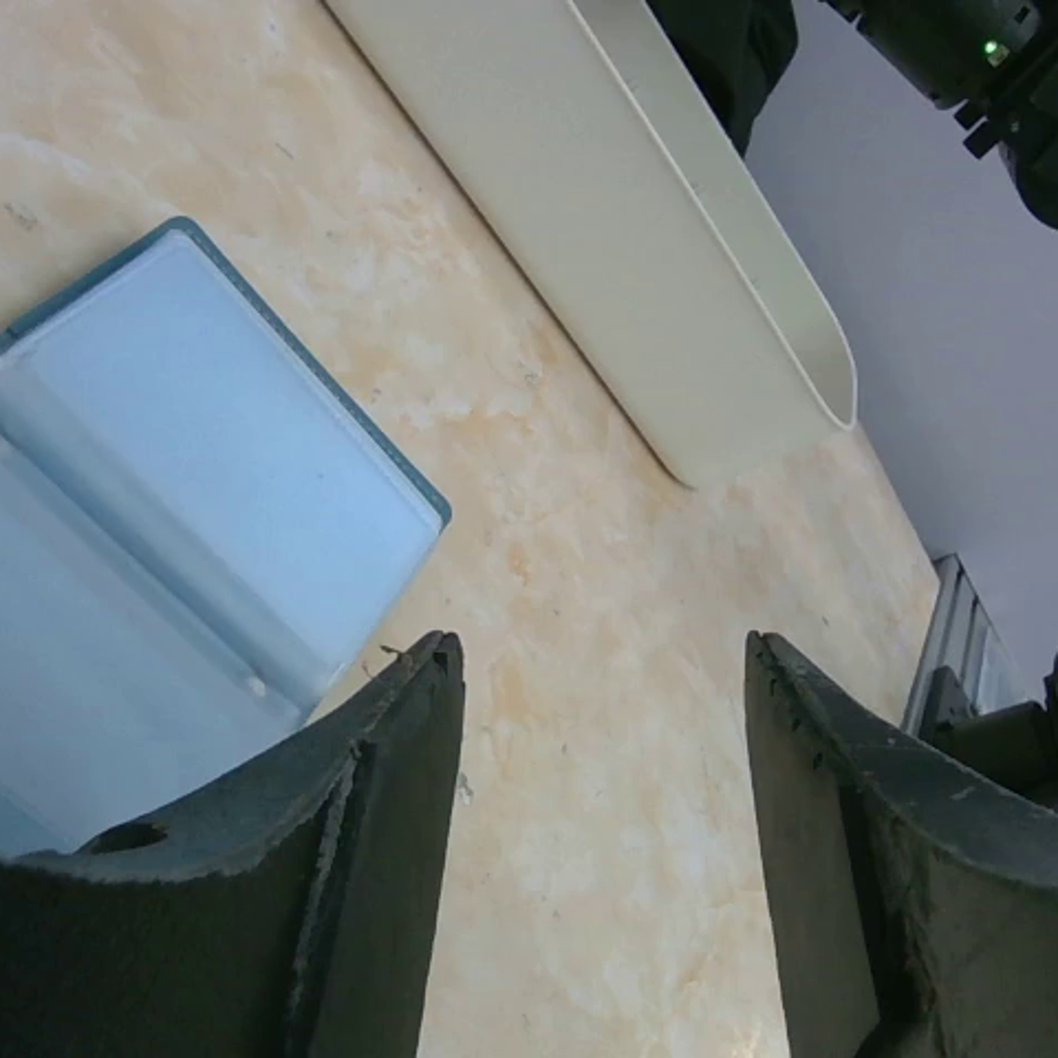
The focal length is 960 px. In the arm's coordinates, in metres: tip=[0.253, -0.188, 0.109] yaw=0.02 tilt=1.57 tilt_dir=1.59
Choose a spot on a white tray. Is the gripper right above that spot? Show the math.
White tray: pixel (541, 87)
Going straight down, the gripper lands at: (243, 827)
Error right in the image ≈ 0.012 m
Error up in the image ≈ 0.268 m
Image right, in the arm's axes = (cos(yaw), sin(yaw)) = (cos(0.02), sin(0.02)) = (1.000, 0.020)
Image up, in the arm's axes = (-sin(yaw), cos(yaw)) = (-0.020, 1.000)
Move = error right × image right + error up × image up = 0.012 × (1.000, 0.020) + 0.268 × (-0.020, 1.000) = (0.007, 0.268) m
Goal = tip + move = (0.253, -0.188) + (0.007, 0.268) = (0.260, 0.080) m
Distance to move = √(0.007² + 0.268²) = 0.268 m
Lined up (within 0.02 m)? 0.268 ≥ 0.02, so no
